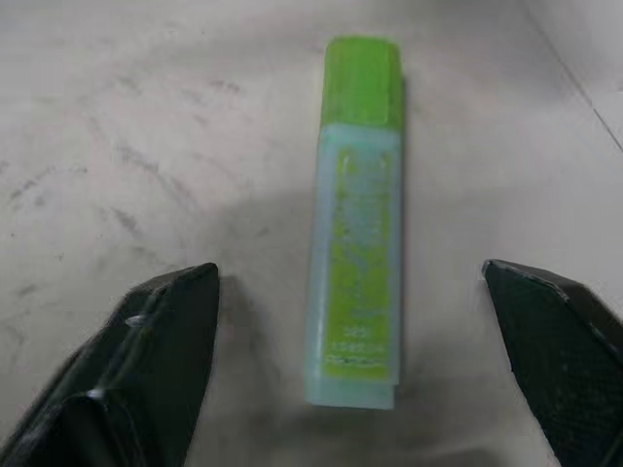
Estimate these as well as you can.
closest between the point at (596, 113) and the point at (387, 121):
the point at (387, 121)
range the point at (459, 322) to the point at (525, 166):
6 centimeters
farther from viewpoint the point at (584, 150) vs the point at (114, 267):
the point at (584, 150)
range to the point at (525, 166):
12 centimeters
